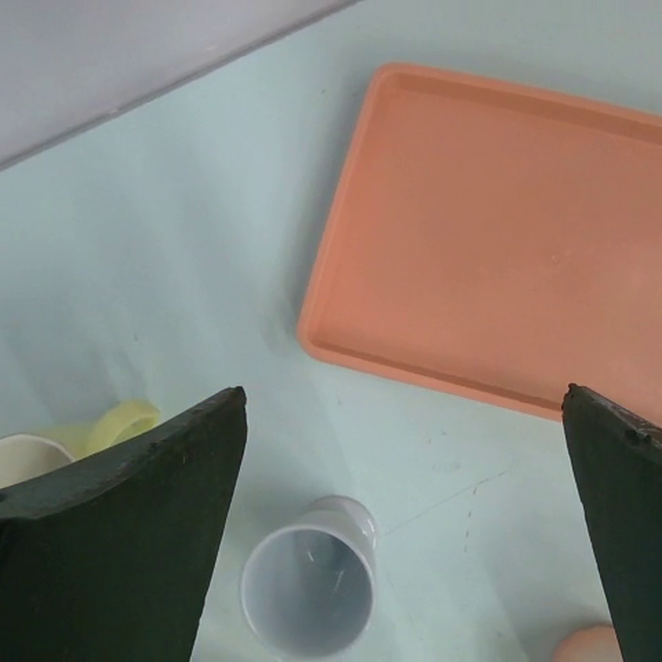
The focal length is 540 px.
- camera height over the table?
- The camera is at 16.6 inches.
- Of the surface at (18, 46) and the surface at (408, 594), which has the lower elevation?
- The surface at (408, 594) is lower.
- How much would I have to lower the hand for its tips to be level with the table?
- The tips are 10.7 inches up.
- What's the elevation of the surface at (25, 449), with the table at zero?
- Its height is 4.3 inches.
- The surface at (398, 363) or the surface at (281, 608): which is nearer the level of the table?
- The surface at (398, 363) is lower.
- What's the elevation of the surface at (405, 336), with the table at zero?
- Its height is 0.6 inches.
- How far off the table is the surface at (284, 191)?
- It's 0.0 inches up.
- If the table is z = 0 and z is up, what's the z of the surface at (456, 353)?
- Its height is 0.6 inches.
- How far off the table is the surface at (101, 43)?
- Its height is 2.3 inches.
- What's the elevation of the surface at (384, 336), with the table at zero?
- It's 0.7 inches up.
